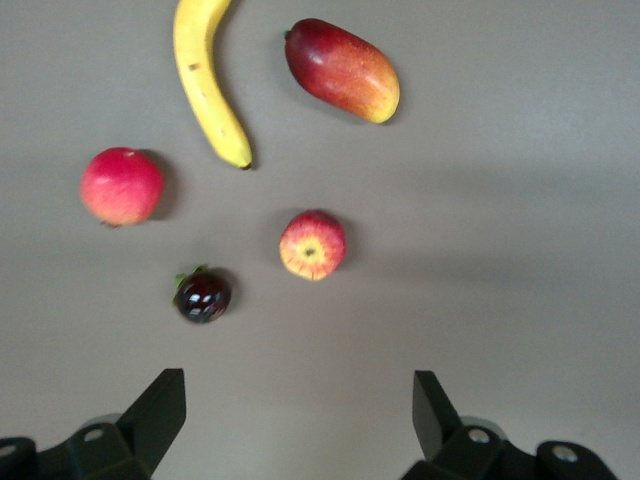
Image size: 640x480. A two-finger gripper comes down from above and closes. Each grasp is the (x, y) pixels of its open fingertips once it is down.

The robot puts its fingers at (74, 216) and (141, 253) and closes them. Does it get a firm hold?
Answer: No

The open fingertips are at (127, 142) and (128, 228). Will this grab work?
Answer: Yes

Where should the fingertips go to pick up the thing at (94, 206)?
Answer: [[113, 142], [139, 227]]

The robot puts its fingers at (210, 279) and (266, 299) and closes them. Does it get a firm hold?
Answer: No

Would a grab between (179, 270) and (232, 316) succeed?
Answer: Yes

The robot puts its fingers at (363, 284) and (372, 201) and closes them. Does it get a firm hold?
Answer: No

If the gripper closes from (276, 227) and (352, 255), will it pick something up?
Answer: Yes

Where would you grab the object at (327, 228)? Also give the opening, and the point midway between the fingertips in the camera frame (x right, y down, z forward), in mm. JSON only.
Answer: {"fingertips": [[275, 227], [353, 255]], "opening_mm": 87, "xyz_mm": [-9, -3, 408]}

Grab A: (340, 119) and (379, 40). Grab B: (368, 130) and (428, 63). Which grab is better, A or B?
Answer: A

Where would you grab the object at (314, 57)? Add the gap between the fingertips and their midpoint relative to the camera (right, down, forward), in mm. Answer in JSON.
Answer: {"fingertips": [[323, 114], [361, 27]], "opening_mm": 85, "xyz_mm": [18, -166, 371]}

